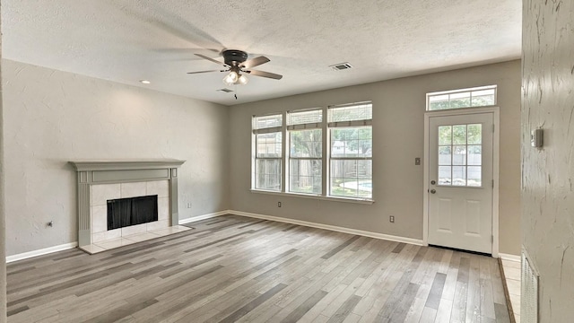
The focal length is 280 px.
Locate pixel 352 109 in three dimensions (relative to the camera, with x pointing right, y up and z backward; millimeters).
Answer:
(1224, 957, -5199)

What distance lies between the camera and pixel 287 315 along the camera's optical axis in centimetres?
253

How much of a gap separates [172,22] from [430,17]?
251 cm

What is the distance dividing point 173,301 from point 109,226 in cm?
279

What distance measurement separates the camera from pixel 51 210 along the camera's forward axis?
4160 millimetres

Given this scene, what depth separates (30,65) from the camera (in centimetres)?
393

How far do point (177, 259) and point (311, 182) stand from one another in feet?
9.60

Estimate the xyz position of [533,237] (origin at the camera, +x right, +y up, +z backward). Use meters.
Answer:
(1.48, -0.45, -1.68)

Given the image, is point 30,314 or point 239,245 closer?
point 30,314

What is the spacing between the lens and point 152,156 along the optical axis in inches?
215

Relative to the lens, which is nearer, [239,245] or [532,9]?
[532,9]

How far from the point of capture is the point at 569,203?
1029 millimetres

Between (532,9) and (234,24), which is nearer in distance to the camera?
(532,9)

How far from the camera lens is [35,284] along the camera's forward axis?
3.10 meters

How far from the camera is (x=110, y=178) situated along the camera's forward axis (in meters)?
4.74

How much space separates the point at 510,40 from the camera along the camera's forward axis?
3158mm

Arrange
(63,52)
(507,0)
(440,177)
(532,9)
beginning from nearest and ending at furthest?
1. (532,9)
2. (507,0)
3. (63,52)
4. (440,177)

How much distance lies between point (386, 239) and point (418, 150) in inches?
62.2

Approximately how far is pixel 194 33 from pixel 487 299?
4.07 m

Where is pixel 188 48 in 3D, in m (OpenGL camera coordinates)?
(-1.19, 1.37, -3.40)

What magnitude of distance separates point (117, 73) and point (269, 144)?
10.5ft

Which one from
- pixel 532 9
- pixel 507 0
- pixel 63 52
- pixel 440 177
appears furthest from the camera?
pixel 440 177

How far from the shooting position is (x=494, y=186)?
3891 millimetres
